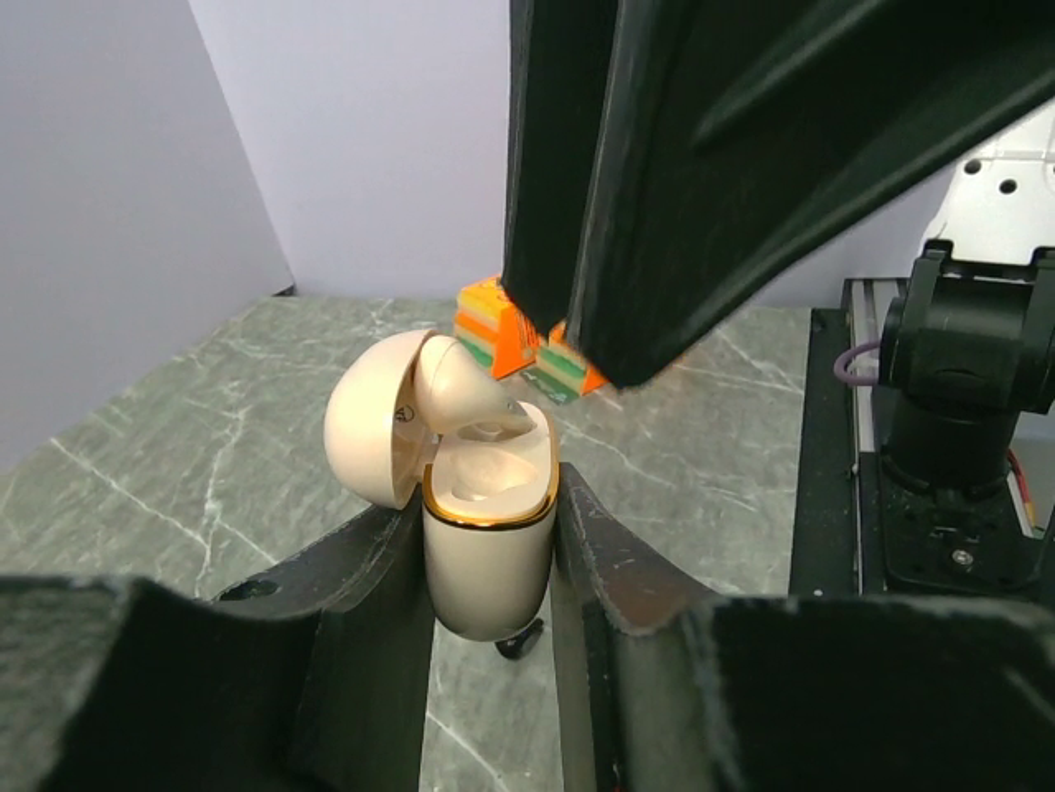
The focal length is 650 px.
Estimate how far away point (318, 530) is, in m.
0.472
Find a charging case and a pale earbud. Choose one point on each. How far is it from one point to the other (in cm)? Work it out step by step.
Charging case: pixel (407, 419), depth ≈ 10.5 cm
Pale earbud: pixel (455, 395), depth ≈ 11.0 cm
Gap in the image plane ≈ 0.8 cm
Depth gap = 11.0 − 10.5 = 0.5 cm
Straight-line distance = √(gap in the image plane² + depth gap²) = √(0.8² + 0.5²) = 0.9 cm
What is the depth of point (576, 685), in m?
0.078
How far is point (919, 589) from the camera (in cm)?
34.9
